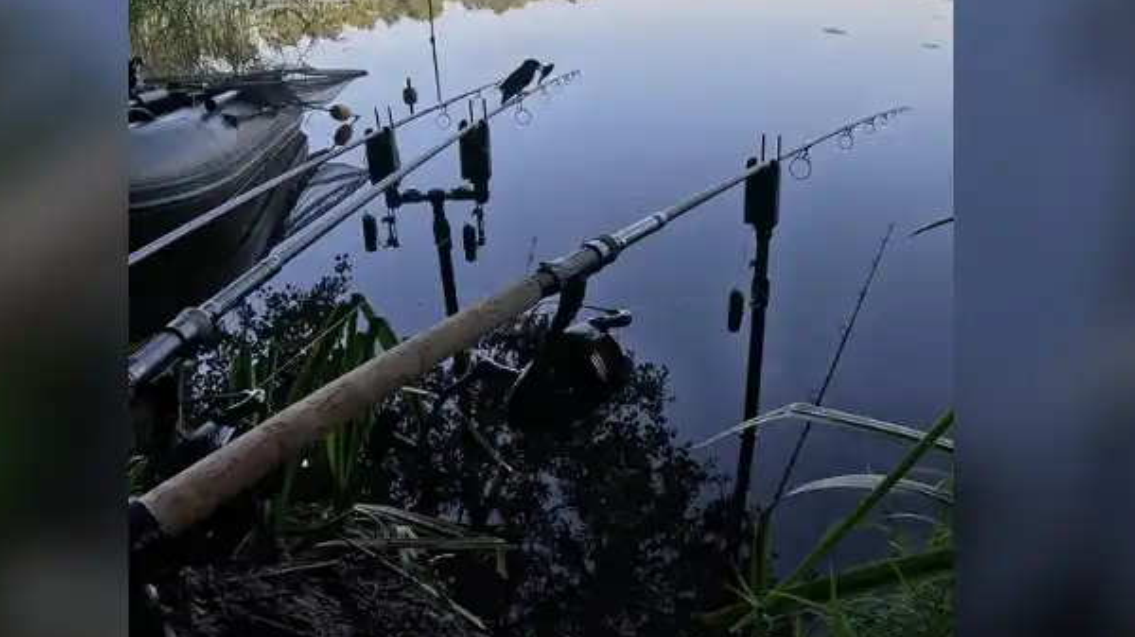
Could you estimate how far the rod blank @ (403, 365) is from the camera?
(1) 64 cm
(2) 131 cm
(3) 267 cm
3

